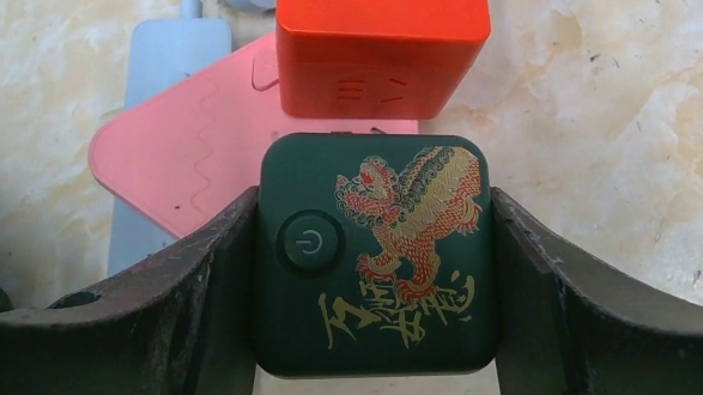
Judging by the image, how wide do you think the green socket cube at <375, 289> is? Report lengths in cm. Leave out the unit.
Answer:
5.4
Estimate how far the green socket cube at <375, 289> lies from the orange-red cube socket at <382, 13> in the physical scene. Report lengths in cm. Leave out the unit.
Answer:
7.1
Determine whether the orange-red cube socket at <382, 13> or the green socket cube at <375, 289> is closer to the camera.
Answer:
green socket cube
